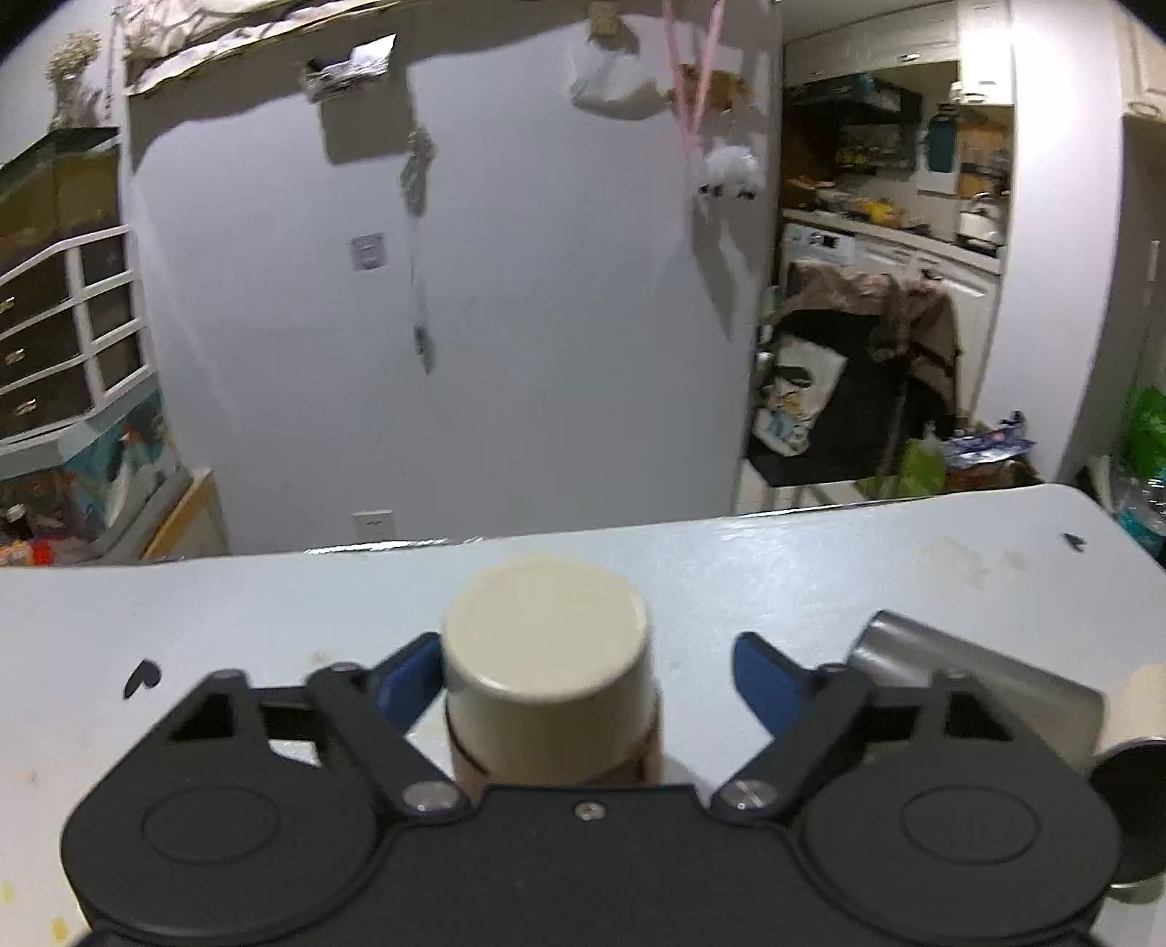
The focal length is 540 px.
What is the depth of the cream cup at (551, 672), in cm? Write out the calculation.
Actual size ≈ 5.0 cm
Edges: (445, 679), (652, 666)
Apparent size = √((652 - 445)² + (679 - 666)²) = 207 px
Distance = focal length × actual size / apparent size = 540 × 5.0 / 207 = 13.0 cm
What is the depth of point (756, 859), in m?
0.05
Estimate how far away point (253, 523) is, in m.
0.96
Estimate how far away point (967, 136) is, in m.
1.46
